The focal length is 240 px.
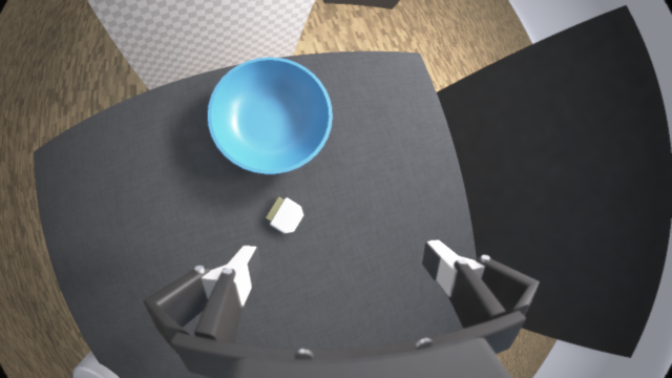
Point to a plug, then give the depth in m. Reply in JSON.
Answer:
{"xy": [285, 215], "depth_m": 0.202}

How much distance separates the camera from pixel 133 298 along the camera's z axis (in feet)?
0.49

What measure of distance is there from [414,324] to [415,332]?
0.044 ft

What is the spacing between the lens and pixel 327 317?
0.22 meters

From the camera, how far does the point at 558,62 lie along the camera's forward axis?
25.6 cm

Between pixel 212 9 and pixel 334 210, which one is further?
pixel 212 9

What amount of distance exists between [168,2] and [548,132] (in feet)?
2.83

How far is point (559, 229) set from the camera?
1.143ft

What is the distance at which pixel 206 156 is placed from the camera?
7.35 inches

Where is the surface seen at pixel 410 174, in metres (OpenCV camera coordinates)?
(0.085, -0.016, 0.261)

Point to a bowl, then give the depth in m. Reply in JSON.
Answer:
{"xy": [270, 116], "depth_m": 0.205}

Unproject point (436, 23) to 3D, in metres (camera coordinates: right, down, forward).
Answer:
(0.791, -1.304, 1.420)

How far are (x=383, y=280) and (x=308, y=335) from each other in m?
0.10

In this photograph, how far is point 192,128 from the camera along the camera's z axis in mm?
182

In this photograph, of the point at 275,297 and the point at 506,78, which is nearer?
the point at 275,297

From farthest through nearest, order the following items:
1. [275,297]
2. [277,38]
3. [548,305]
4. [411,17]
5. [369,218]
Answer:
[411,17] > [277,38] > [548,305] > [369,218] > [275,297]

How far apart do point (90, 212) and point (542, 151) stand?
713 mm

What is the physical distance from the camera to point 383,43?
3.955 ft

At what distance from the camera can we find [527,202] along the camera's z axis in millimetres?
420
